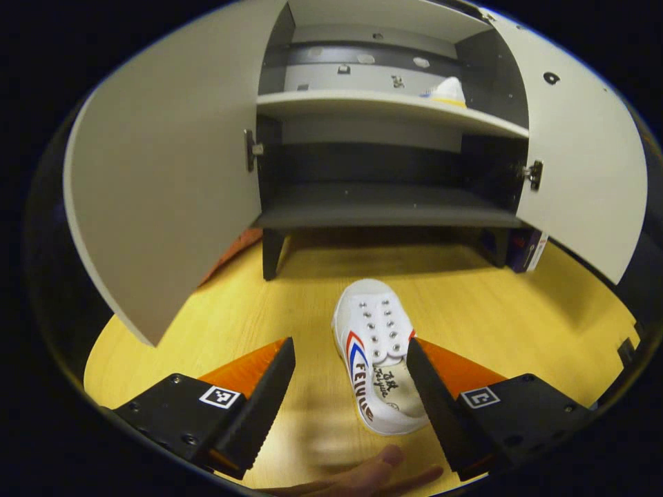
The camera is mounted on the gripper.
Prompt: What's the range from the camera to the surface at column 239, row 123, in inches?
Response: 8.2 in

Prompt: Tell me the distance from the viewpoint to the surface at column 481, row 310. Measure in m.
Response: 0.283 m

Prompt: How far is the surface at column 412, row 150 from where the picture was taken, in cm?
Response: 51.7 cm

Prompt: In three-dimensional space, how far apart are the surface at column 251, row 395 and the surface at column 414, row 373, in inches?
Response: 4.2 in

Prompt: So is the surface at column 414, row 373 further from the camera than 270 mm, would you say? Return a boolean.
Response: false

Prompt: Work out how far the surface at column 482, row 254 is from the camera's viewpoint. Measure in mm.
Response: 430 mm

